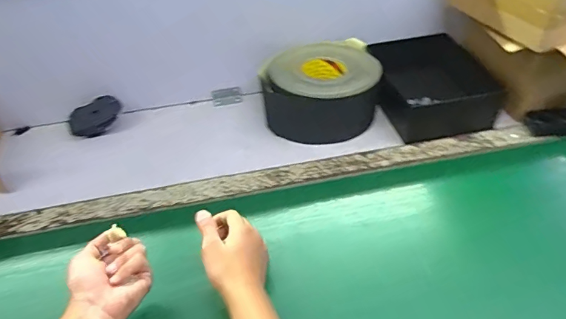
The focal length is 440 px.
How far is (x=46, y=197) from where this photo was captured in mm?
703

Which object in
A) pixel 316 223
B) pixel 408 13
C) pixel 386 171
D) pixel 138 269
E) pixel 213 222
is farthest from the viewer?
pixel 408 13

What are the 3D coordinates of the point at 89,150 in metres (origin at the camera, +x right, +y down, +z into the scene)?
(-0.317, -0.015, 0.719)

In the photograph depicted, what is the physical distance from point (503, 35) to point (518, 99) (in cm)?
11.9

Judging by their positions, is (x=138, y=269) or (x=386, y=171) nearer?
(x=138, y=269)

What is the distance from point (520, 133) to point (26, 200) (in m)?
0.855

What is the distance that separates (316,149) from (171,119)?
26.5cm

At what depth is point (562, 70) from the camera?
0.737 m

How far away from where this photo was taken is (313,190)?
28.25 inches

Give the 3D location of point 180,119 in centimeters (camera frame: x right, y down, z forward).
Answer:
(-17.4, -6.8, 74.1)

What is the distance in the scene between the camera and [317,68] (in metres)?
0.800

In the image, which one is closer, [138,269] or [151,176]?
[138,269]

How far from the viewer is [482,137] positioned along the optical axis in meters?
0.790

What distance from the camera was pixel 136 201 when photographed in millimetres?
686

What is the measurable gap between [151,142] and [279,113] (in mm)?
225

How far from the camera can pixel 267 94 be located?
75.5 centimetres

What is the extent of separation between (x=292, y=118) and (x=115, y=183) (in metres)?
0.322

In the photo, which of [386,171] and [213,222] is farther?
[386,171]

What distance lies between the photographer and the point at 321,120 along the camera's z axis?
782 mm

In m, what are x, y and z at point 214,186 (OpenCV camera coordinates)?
(-0.111, 0.044, 0.709)

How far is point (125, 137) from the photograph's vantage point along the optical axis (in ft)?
2.396

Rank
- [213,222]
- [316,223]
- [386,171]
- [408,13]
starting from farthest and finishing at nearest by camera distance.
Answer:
[408,13], [386,171], [316,223], [213,222]

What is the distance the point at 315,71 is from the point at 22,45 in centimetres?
47.1
